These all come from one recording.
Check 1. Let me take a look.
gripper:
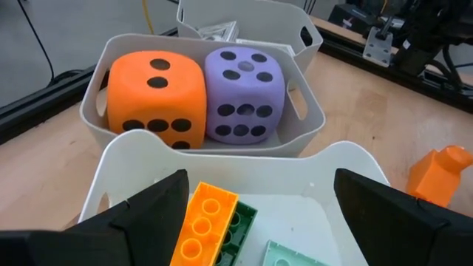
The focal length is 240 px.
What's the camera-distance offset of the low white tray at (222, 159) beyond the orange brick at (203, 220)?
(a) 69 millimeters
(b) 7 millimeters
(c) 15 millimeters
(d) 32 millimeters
(d) 32 millimeters
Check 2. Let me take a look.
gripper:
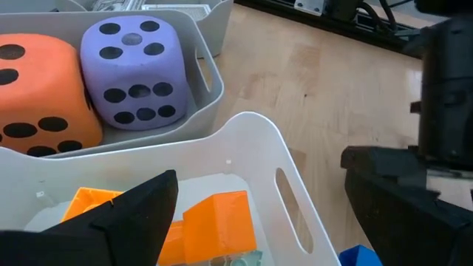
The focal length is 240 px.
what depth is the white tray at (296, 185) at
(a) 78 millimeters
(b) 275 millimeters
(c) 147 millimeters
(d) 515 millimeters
(c) 147 millimeters
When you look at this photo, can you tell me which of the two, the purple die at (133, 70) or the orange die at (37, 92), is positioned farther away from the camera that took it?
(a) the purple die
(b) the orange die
(a) the purple die
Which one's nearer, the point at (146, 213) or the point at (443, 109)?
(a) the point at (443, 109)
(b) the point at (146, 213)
(b) the point at (146, 213)
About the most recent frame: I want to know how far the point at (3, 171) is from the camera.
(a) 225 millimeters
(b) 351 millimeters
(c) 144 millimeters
(c) 144 millimeters
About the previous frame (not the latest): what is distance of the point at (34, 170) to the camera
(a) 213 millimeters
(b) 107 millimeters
(a) 213 millimeters
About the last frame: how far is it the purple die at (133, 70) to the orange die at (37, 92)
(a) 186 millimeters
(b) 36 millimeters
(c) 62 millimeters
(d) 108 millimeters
(c) 62 millimeters
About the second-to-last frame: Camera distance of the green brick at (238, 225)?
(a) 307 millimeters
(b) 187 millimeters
(b) 187 millimeters
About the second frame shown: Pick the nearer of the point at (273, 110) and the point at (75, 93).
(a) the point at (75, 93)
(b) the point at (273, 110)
(a) the point at (75, 93)
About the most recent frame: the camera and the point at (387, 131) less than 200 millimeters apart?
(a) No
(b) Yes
(a) No
